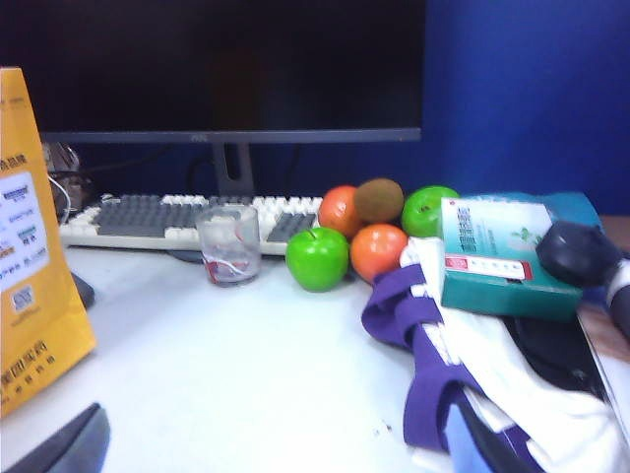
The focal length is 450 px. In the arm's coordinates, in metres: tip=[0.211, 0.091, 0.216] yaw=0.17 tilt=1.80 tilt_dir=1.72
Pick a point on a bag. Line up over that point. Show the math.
Bag: pixel (30, 245)
Going straight down, the gripper lands: below the picture
Gap right in the picture: about -0.247 m
Gap up in the picture: about 0.277 m
Picture right, in the arm's axes = (cos(yaw), sin(yaw)) = (cos(0.17), sin(0.17)) = (0.986, 0.169)
Picture up, in the arm's axes = (-sin(yaw), cos(yaw)) = (-0.169, 0.986)
Move = gap right * picture right + gap up * picture up = -0.247 * (0.986, 0.169) + 0.277 * (-0.169, 0.986) = (-0.290, 0.231) m
Goal = tip + move = (0.211, 0.091) + (-0.290, 0.231) = (-0.079, 0.322) m
Distance to move = sqrt((-0.290)^2 + 0.231^2) = 0.371 m
Lined up to begin with (within 0.02 m)? 0.371 >= 0.02, so no
